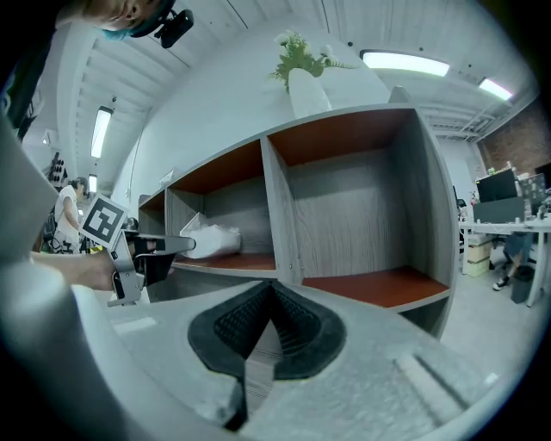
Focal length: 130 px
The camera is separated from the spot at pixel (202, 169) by 0.249 m.
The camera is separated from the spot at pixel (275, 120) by 0.323 m.
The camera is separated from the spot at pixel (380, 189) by 0.226 m.
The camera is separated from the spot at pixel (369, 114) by 0.134 m.
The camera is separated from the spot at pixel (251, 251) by 0.335 m.
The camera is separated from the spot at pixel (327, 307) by 0.064 m.
